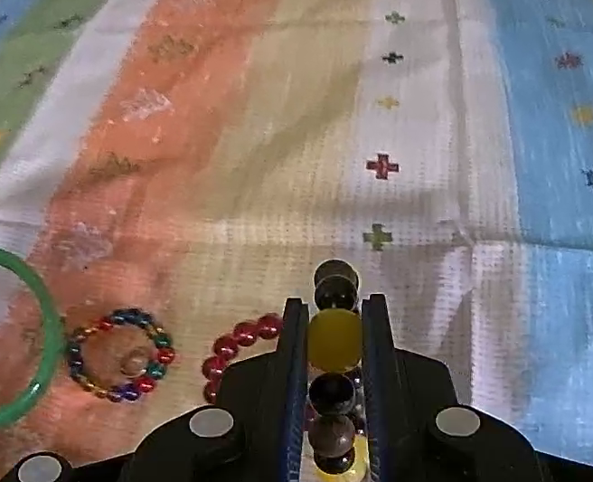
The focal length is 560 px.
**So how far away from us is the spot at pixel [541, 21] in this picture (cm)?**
41.5 centimetres

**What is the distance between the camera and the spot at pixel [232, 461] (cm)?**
7.7 centimetres

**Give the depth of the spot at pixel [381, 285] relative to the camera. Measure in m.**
0.297 metres

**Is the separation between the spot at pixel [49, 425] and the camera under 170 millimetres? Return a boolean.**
false

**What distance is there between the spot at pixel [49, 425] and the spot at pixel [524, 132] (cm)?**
34.5 centimetres

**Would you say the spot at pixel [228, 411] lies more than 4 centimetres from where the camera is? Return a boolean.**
true

